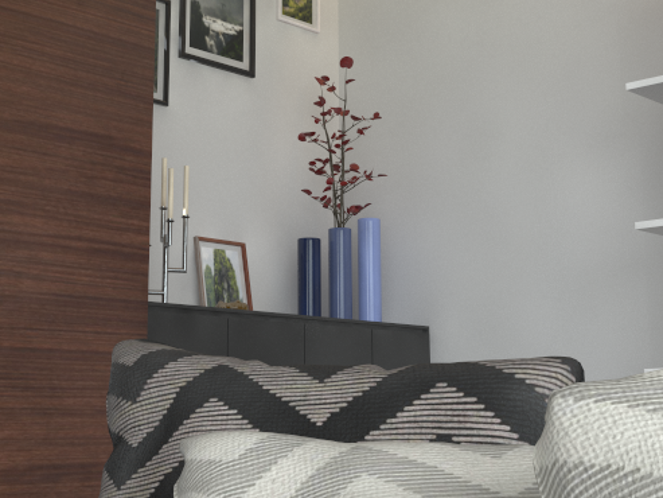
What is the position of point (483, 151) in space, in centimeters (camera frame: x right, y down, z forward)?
(47, -30, 368)

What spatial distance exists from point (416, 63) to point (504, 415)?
121 inches

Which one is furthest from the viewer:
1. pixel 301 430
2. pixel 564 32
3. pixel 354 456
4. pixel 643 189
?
pixel 564 32

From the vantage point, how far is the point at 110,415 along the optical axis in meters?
1.02

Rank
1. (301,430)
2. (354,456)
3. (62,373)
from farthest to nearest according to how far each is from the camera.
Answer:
1. (62,373)
2. (301,430)
3. (354,456)

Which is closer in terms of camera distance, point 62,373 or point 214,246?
point 62,373

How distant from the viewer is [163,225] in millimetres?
3235

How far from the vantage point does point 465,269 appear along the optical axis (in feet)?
12.1

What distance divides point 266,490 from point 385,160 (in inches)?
126

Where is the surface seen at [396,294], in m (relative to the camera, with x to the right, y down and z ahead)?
(0.21, 0.14, 3.86)

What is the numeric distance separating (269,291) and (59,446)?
4.06 feet

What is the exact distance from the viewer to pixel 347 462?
78 cm

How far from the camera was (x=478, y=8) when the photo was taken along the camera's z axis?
3744 millimetres

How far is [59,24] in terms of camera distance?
275cm

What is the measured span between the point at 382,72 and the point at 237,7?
1.80ft

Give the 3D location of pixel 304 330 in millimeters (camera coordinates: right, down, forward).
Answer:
(-74, 223, 3310)

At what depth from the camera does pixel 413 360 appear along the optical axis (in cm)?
364

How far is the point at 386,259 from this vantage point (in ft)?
12.8

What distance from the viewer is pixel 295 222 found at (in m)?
3.90

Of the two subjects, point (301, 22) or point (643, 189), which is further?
point (301, 22)

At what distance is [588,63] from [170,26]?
4.11ft

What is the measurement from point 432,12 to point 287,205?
794 millimetres

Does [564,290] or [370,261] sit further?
[370,261]
